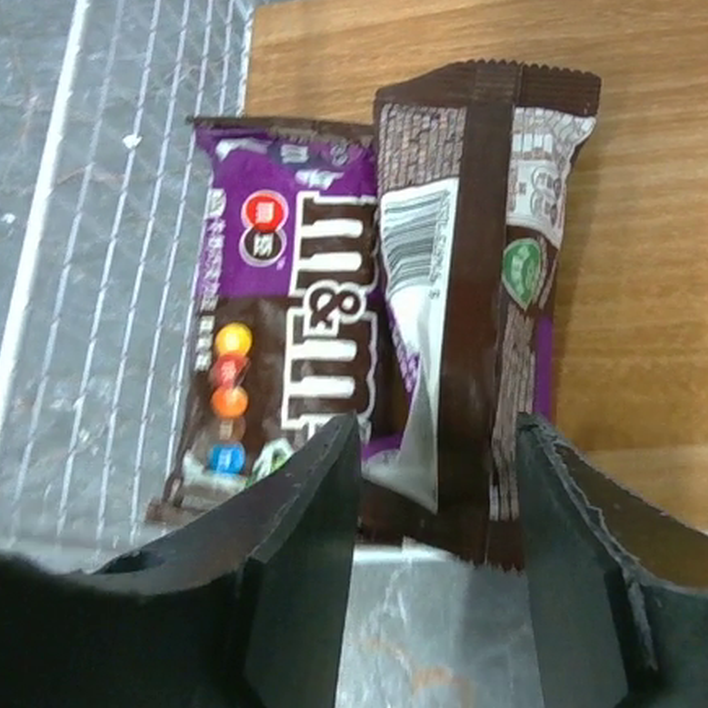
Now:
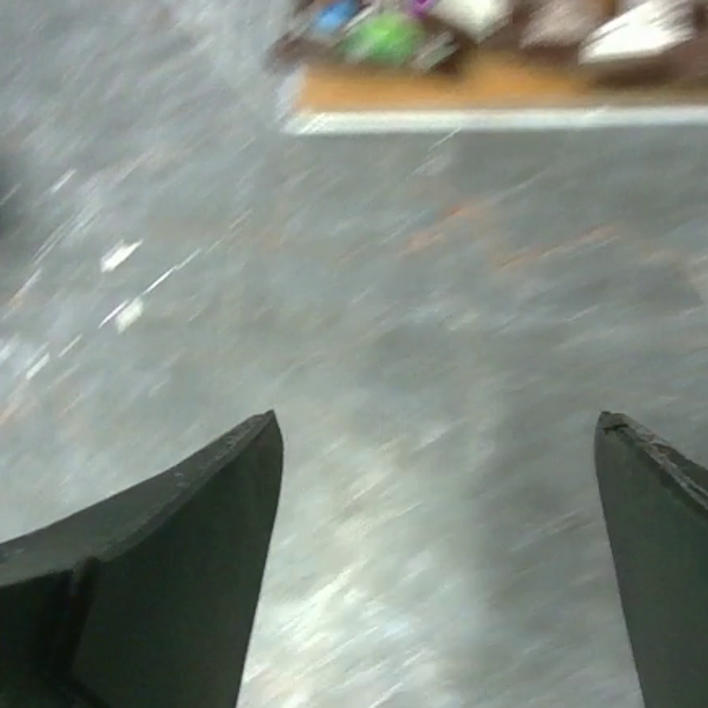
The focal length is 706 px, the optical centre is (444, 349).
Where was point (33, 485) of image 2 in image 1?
out of view
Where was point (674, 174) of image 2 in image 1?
hidden
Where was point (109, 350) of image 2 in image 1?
out of view
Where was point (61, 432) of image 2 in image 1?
out of view
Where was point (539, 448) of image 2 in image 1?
out of view
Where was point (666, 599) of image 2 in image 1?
on the gripper
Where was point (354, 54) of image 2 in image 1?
hidden
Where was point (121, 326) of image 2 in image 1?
out of view
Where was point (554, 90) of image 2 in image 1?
hidden
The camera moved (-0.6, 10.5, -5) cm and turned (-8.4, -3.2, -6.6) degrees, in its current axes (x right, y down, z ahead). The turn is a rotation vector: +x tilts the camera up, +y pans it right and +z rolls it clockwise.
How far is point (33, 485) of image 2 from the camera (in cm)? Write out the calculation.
In image 1: out of view, so can't triangulate
Depth ~ 25.7 cm
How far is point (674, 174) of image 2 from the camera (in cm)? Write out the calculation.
In image 1: hidden, so can't triangulate
Depth ~ 22.5 cm
